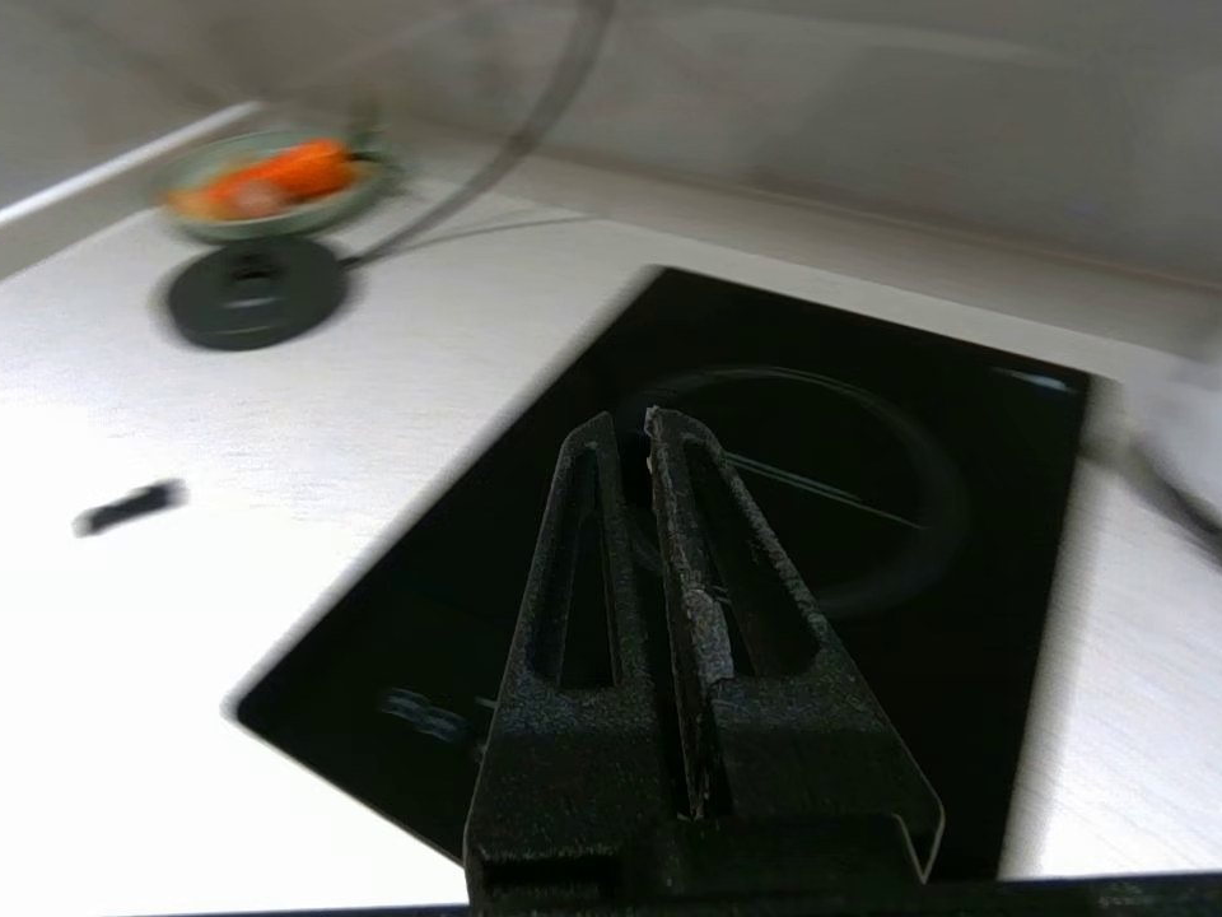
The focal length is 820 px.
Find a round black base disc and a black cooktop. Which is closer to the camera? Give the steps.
Round black base disc: at (261, 291), depth ≈ 58.8 cm
Black cooktop: at (895, 428), depth ≈ 46.3 cm
Comparison: 46.3 < 58.8
Closer to the camera: black cooktop
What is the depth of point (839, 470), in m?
0.441
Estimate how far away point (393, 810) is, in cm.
31.9
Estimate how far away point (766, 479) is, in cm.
44.0
